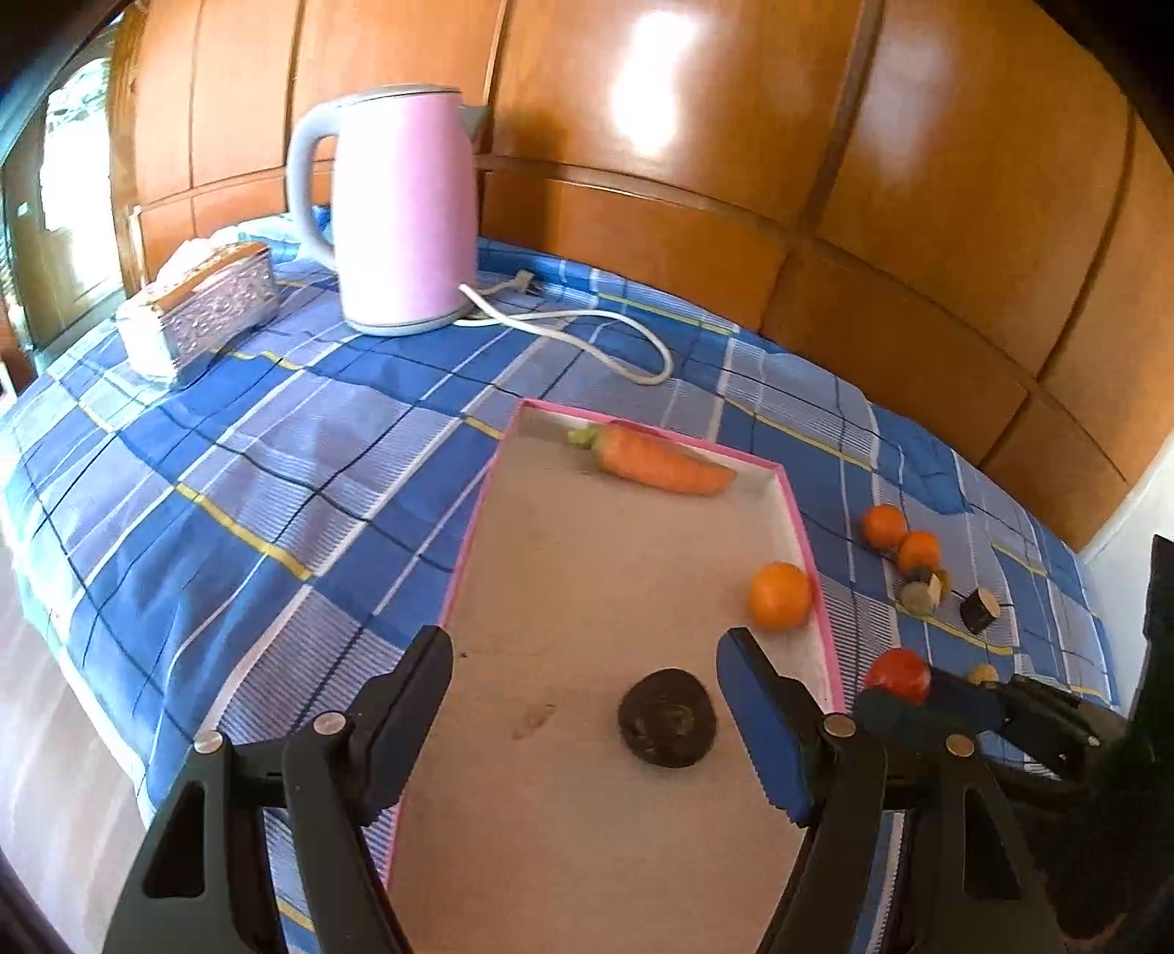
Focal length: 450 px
**Question:** If the robot picked up the shallow pink-rimmed tray @ 536,839, which way would it have to carry it in the image to reach the pink kettle, down or up?
**Answer:** Up

**Question:** From this view, does the carrot appear wider than 1 cm?
**Answer:** Yep

**Question:** Judging by the photo, is the pink kettle more to the left or more to the right than the carrot?
**Answer:** Left

